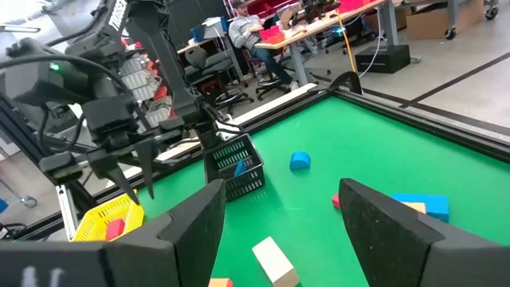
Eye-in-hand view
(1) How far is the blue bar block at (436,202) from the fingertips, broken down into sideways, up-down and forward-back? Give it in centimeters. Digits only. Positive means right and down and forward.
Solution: +19.9, +11.1, +16.0
